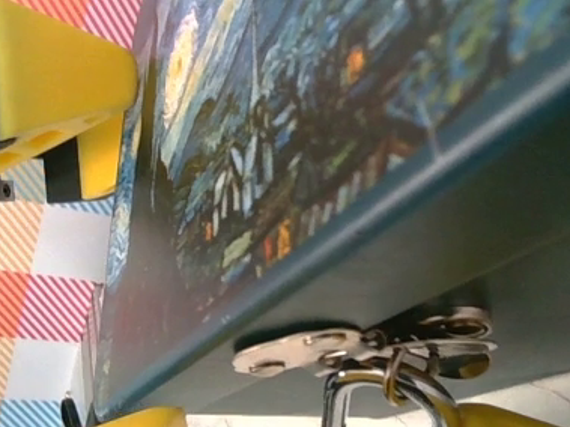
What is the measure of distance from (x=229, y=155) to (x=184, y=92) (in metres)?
0.033

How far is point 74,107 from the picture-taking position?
0.151 m

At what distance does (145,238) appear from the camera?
0.118 meters

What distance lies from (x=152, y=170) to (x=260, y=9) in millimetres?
51

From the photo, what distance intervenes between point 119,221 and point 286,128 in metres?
0.090

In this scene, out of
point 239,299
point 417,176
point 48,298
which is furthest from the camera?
point 48,298

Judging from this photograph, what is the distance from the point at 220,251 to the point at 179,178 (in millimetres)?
28

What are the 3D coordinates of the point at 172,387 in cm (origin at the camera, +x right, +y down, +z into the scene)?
(-1.8, 2.8, 9.7)

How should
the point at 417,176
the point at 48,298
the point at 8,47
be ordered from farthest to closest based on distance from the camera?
the point at 48,298, the point at 8,47, the point at 417,176

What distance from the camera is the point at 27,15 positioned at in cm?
14.4

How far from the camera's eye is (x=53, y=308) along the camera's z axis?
28.61 inches

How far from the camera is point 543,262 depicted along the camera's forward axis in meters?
0.061

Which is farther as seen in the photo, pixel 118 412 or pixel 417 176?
pixel 118 412

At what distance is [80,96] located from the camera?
0.499 ft

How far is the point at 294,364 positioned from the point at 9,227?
67.1cm

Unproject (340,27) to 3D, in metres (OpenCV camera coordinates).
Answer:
(0.006, -0.018, 0.058)

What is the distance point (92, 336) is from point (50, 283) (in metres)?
0.103

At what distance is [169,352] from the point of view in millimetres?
90

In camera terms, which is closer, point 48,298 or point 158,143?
point 158,143

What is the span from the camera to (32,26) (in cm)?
14.5

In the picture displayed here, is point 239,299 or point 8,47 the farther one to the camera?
point 8,47

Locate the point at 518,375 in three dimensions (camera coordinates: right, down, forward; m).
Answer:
(0.044, 0.030, 0.109)

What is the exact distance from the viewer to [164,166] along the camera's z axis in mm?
114
